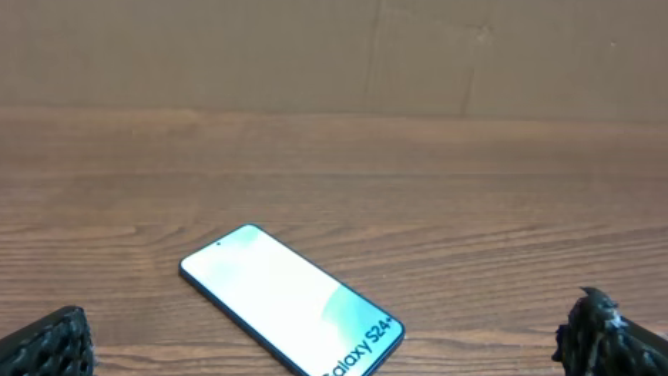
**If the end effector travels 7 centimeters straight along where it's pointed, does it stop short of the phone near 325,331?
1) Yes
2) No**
1

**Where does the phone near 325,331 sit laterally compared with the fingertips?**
0.6 centimeters to the right.

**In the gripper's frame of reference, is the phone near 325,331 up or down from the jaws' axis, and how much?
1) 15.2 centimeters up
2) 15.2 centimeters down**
2

